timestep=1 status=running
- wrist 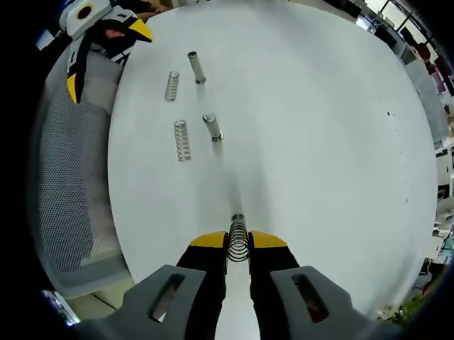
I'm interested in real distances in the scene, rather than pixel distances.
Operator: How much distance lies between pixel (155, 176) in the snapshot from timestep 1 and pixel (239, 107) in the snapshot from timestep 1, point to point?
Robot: 5.6 in
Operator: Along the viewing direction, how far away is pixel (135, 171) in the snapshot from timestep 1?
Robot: 7.2 in
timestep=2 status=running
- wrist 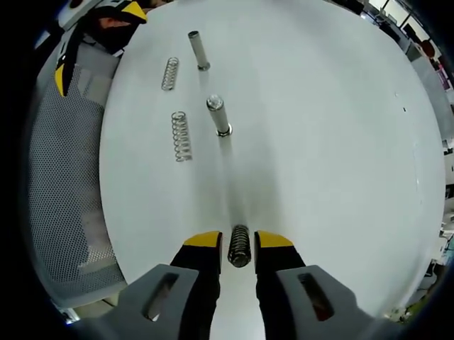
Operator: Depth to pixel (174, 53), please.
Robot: 6.7 in
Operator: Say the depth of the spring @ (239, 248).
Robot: 3.8 in
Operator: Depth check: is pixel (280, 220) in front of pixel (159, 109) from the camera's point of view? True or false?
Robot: true
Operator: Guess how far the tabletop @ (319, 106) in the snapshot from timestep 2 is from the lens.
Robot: 5.8 in
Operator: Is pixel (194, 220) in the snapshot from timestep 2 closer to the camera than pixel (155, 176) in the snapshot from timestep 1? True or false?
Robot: true
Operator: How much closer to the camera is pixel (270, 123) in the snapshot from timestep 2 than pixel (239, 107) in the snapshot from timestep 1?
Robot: 1.6 in
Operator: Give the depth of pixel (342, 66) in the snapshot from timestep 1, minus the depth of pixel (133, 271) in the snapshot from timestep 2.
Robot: 2.5 in
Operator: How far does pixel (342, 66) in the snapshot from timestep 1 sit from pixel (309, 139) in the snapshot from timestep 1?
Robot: 8.9 in
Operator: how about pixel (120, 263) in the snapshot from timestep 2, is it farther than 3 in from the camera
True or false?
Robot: true
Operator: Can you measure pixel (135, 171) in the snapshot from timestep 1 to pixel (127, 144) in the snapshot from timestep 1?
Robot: 1.9 in
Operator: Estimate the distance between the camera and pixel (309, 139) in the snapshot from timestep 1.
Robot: 7.1 in
